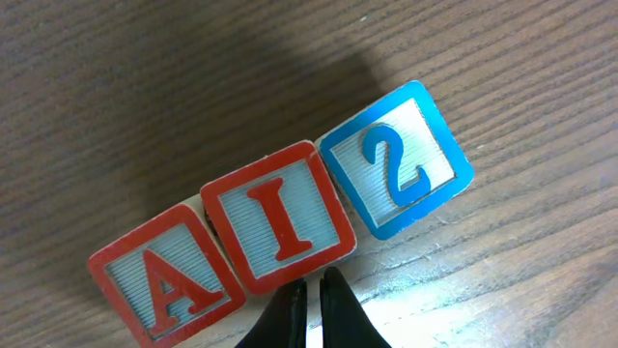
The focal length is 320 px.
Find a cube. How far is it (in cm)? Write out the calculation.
Position in the image: (400, 167)
Edges: (365, 109), (429, 212)
Apparent size = √((429 − 365)² + (212 − 109)²) = 121 px
True size ≈ 2.9 cm
Distance from the camera = focal length × true size ÷ apparent size = 320 × 2.9 ÷ 121 = 7.7 cm
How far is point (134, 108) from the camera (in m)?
0.10
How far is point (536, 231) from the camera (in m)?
0.11
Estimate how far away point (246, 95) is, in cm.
10.2
